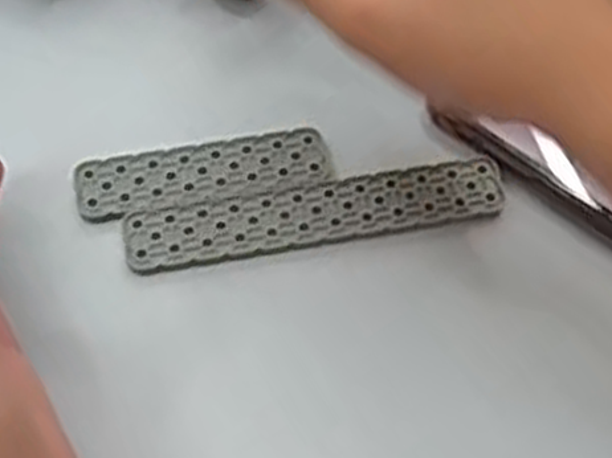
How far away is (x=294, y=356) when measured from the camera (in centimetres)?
38.5

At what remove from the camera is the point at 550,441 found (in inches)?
15.13

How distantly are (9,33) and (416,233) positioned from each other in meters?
0.193

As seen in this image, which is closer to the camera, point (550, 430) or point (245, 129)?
point (550, 430)

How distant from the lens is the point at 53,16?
0.449 metres

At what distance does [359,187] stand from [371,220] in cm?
1.5

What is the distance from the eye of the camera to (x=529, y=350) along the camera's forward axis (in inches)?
15.57

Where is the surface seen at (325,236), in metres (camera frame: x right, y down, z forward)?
(0.007, 0.003, 0.408)

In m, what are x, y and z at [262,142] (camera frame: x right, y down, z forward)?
(-0.017, -0.035, 0.424)

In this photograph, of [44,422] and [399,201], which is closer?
[44,422]

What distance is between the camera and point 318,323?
0.391m

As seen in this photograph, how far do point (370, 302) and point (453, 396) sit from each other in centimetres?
4.6

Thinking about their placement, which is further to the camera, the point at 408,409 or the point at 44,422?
the point at 408,409

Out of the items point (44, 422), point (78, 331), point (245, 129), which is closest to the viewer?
point (44, 422)

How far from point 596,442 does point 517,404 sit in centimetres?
3.1

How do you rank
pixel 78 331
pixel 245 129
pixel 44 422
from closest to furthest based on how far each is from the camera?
pixel 44 422 → pixel 78 331 → pixel 245 129

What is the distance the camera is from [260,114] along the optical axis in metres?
0.434

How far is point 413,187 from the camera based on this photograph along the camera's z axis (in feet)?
1.373

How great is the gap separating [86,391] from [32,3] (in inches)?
7.07

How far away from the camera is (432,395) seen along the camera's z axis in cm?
38.6

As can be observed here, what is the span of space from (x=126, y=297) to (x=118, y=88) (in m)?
0.097

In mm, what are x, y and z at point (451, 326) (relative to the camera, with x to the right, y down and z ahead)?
(54, 36, 396)

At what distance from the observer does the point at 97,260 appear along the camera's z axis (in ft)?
1.308
